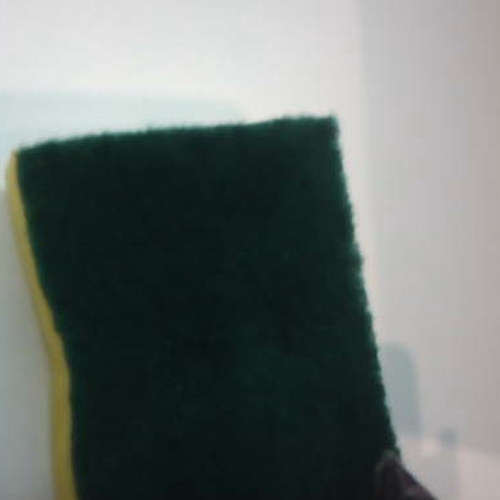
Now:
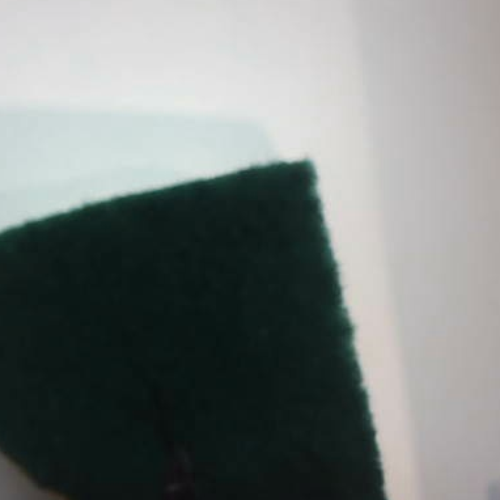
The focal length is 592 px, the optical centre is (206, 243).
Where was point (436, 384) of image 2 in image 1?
[414, 329]
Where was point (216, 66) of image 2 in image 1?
[244, 45]
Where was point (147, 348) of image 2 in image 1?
[189, 262]
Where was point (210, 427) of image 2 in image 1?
[234, 327]
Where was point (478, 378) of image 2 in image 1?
[449, 328]
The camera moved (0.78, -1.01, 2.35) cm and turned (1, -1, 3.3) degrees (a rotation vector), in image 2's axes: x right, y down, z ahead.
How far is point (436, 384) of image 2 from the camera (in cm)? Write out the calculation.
Match in image 1: (414, 329)
Lens distortion: small
Corrected for the turn = (414, 329) rotated by (-1, 1, -3.3) degrees = (431, 328)
Shift in y = 328 - 384 = -56 px
Pixels from centre = 328 - 243 = 85 px
Depth = (focal length * move down - pixels from centre * move ahead) / shift = (592 * (-1.01) - 85 * 2.35) / (-56) = (-597.92 - 199.75) / (-56) = -797.67 / (-56) = 14.2 cm
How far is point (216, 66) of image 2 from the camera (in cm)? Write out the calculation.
Match in image 1: (244, 45)
Lens distortion: small
Corrected for the turn = (244, 45) rotated by (-1, 1, -3.3) degrees = (243, 54)
Shift in x = 243 - 216 = 27 px
Pixels from centre = 243 - 206 = 37 px
Depth = (focal length * move right - pixels from centre * move ahead) / shift = (592 * 0.78 - 37 * 2.35) / 27 = (461.76 - 86.95) / 27 = 374.81 / 27 = 13.9 cm
